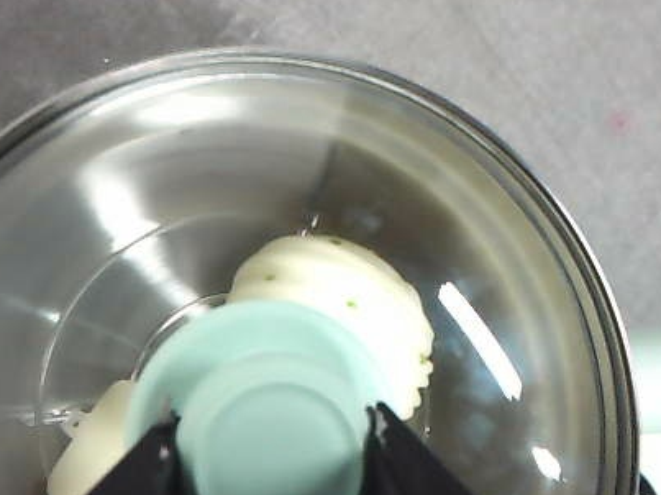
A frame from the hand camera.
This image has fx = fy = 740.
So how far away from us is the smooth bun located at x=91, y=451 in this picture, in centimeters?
I'd say 17.6 cm.
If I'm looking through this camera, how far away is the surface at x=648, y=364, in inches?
7.9 in from the camera.
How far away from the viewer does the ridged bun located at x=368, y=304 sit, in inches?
The ridged bun located at x=368, y=304 sits about 6.9 in away.
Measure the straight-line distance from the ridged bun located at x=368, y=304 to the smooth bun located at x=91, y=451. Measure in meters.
I get 0.076 m.
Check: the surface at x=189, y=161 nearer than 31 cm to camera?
yes
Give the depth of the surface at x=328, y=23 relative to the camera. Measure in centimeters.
It's about 32.0 cm away.
